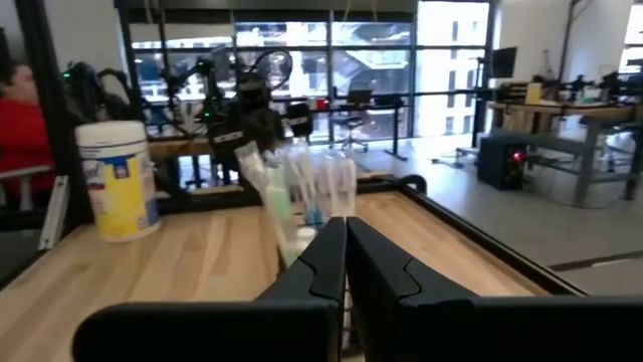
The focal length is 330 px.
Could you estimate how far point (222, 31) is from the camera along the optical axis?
4250 mm

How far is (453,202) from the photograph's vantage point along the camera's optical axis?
2.870m

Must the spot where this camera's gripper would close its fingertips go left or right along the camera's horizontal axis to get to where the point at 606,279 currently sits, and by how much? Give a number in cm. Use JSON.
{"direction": "right", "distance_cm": 154.6}

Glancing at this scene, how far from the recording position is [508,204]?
278.8 cm

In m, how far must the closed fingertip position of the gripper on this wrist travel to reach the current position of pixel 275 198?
0.210

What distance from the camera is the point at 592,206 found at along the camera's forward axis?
8.830 ft

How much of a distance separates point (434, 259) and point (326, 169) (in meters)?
0.282

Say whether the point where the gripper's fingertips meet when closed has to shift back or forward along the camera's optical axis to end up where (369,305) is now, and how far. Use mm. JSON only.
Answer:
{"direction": "back", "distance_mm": 31}

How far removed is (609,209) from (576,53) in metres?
1.864

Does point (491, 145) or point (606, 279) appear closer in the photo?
point (606, 279)

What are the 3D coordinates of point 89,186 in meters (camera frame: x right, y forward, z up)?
(-0.401, 0.564, -0.016)

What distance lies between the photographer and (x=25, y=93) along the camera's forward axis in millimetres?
1766

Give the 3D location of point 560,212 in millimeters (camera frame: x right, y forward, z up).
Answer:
(1936, 2599, -284)

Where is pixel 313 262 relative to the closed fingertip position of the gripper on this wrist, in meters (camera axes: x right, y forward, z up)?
(-0.012, -0.036, -0.001)

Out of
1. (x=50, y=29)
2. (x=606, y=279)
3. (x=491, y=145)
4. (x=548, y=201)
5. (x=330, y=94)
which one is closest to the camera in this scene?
(x=50, y=29)

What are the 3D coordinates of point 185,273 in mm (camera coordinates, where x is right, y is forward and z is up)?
(-203, 491, -144)

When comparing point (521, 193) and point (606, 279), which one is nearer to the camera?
point (606, 279)

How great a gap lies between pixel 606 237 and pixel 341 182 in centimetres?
270.0

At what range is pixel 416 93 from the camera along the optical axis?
5.070m

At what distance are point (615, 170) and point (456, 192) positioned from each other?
1.439m

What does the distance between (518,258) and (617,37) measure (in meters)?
4.537

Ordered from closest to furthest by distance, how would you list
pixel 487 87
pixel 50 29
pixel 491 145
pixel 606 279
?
pixel 50 29
pixel 606 279
pixel 491 145
pixel 487 87

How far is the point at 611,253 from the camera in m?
1.983

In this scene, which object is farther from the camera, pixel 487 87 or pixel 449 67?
pixel 449 67

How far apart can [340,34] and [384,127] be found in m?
1.482

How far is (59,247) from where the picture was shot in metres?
0.578

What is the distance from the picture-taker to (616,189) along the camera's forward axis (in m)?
3.029
